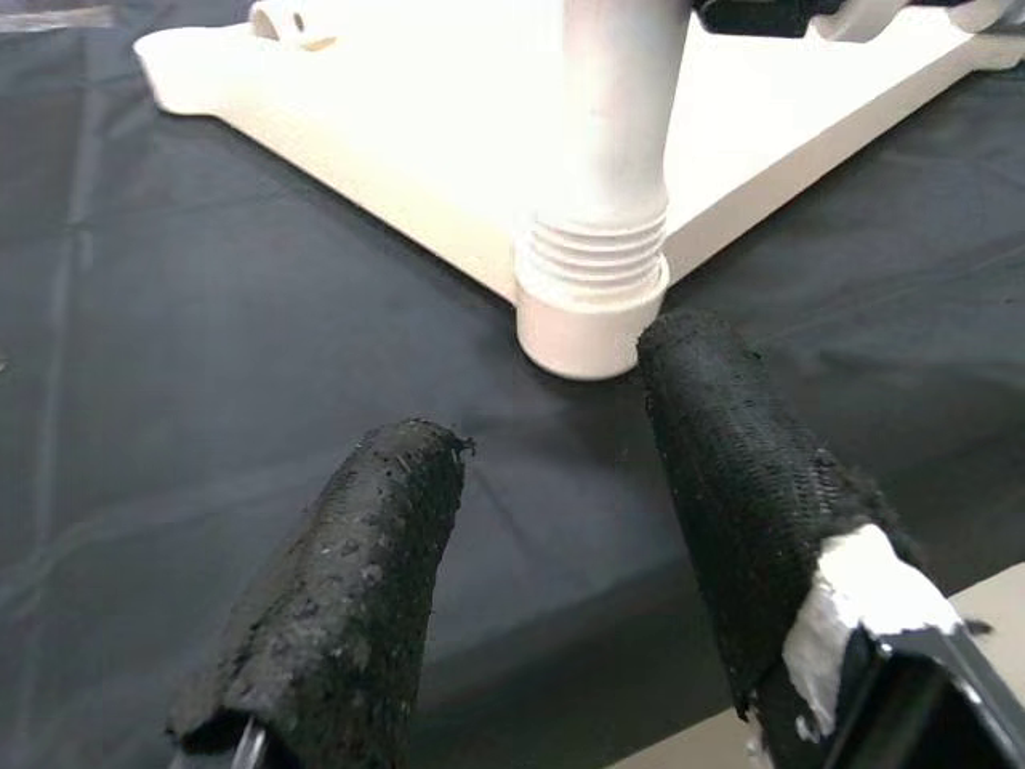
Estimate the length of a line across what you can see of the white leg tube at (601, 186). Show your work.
True span ≈ 3.5 cm
Edges: (543, 182), (665, 192)
Apparent span = √((665 - 543)² + (192 - 182)²) = 122 px
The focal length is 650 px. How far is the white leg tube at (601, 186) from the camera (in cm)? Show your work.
Distance from the camera = focal length · true span / apparent span = 650 · 3.5 / 122 = 18.6 cm
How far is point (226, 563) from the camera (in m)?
0.178
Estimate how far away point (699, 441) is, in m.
0.076
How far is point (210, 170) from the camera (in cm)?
33.1
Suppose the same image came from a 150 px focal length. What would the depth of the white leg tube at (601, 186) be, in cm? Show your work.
Distance from the camera = focal length · true span / apparent span = 150 · 3.5 / 122 = 4.3 cm
